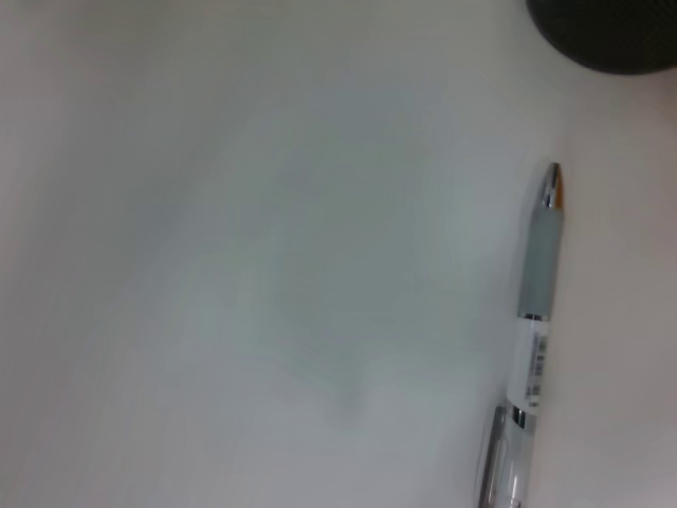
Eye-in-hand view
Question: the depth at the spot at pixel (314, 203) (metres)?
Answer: 0.257

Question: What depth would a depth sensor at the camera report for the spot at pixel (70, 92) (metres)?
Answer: 0.285

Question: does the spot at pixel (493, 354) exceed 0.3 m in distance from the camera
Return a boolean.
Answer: False

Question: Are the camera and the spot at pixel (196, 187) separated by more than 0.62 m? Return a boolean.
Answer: False

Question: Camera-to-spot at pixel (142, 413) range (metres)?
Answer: 0.275

